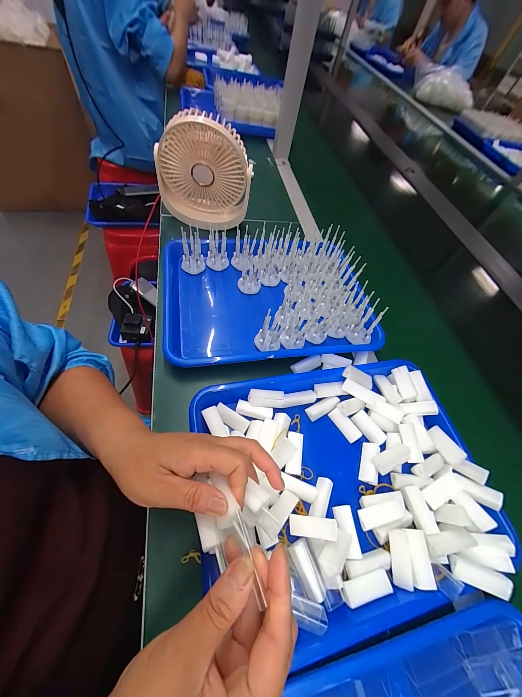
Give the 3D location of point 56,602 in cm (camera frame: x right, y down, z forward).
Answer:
(-16.4, 20.4, 20.3)

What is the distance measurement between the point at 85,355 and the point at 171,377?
0.11 m

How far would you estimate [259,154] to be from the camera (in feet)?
2.30

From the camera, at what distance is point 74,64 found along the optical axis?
0.81 metres

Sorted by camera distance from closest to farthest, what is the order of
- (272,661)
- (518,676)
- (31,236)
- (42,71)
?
(272,661)
(518,676)
(42,71)
(31,236)

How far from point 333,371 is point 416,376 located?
12.6 centimetres

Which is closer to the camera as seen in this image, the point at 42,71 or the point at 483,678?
the point at 483,678

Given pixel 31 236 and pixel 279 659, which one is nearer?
pixel 279 659

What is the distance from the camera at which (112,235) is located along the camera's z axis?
831 millimetres

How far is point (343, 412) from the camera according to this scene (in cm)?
32.7

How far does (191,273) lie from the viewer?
43.0 cm

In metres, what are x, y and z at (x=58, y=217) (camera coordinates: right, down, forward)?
(-1.109, -0.718, 1.382)

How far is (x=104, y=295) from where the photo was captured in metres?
1.45

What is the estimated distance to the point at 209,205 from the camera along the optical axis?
1.610 feet

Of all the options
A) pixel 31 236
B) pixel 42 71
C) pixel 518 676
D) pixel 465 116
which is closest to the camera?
pixel 518 676

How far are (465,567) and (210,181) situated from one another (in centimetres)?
60.4

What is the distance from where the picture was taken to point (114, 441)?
221 millimetres

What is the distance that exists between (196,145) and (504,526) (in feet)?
2.13

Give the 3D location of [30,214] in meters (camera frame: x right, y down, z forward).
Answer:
(-1.253, -0.729, 1.370)

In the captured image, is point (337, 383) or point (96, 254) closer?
point (337, 383)

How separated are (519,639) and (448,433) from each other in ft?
0.60

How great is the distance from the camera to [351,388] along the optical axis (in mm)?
337

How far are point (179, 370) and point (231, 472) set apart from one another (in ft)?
0.64
